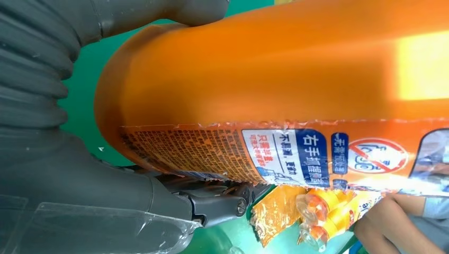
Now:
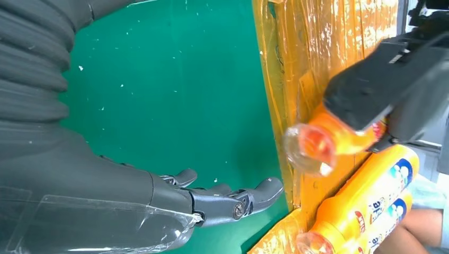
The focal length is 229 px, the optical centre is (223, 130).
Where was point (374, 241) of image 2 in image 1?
[364, 205]
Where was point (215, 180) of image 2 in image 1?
hidden
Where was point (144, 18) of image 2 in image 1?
out of view
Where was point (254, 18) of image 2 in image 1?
out of view
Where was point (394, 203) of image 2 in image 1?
hidden
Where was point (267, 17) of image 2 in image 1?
out of view
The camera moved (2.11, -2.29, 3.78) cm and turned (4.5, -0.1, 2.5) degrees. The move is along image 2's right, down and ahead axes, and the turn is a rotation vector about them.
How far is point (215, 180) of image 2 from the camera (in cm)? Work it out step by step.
Same point in image 1: hidden, so can't triangulate
Depth ≈ 26.6 cm
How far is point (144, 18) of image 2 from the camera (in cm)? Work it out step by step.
Same point in image 1: out of view, so can't triangulate
Depth ≈ 18.5 cm
